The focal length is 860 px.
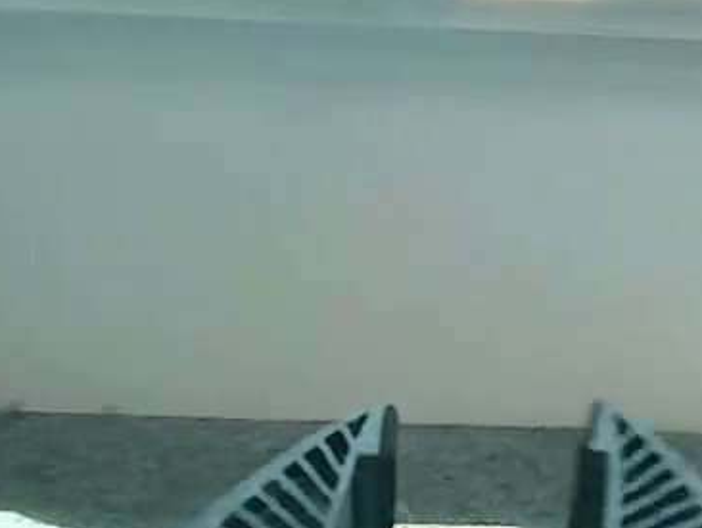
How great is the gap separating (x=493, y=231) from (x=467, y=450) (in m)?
0.13

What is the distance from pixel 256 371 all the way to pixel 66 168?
0.16 m

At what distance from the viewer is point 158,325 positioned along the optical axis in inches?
20.88

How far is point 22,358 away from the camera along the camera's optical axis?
54.8 centimetres

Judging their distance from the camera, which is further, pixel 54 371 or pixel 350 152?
pixel 54 371

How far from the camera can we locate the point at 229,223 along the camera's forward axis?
0.50 m

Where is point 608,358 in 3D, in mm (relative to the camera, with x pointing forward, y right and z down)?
(492, 150, 55)

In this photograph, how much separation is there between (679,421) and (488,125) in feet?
0.70

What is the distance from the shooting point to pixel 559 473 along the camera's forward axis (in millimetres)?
470

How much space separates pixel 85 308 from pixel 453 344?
0.712 ft

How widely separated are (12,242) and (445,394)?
0.26m

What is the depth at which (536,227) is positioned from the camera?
0.47 metres

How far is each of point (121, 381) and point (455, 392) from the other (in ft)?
0.66

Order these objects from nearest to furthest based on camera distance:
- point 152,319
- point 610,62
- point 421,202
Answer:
point 610,62 < point 421,202 < point 152,319

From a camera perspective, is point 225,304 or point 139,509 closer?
point 139,509

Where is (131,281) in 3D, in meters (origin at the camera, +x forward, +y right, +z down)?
(0.522, -0.126, 0.010)

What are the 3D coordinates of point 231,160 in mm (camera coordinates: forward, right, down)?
(486, -65, -57)

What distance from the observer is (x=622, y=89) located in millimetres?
433

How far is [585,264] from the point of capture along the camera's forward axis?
18.60 inches

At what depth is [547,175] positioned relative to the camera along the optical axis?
45.7 centimetres

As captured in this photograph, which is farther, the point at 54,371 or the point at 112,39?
the point at 54,371

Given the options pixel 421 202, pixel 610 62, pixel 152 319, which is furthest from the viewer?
pixel 152 319

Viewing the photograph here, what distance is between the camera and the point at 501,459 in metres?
0.48
